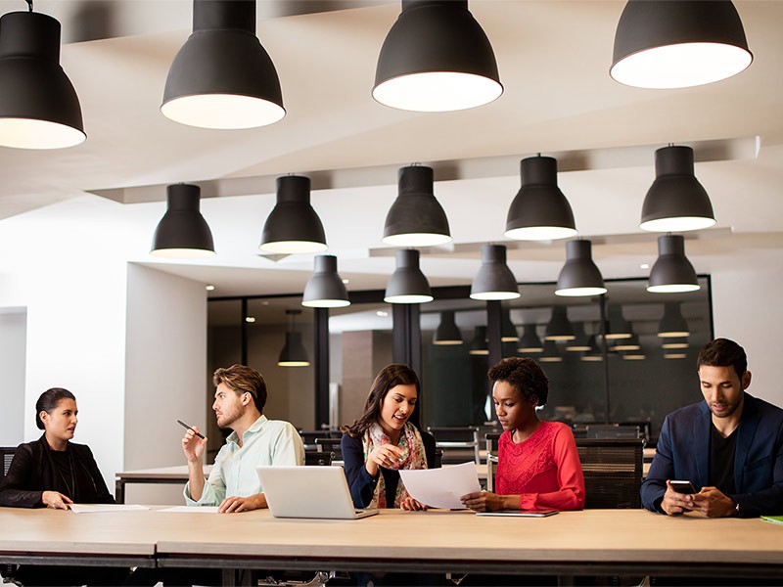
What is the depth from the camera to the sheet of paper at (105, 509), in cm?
393.9
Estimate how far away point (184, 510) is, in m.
3.807
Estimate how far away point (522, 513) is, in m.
3.393
